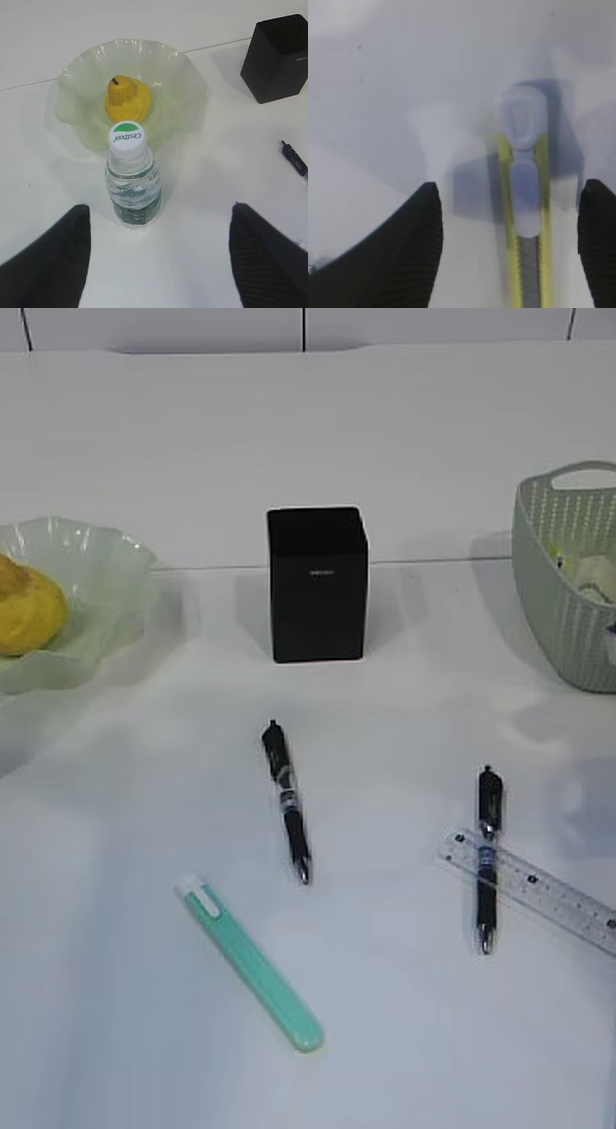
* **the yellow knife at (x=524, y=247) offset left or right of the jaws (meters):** 0.006 to the right
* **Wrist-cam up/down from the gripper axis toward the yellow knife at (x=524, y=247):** down
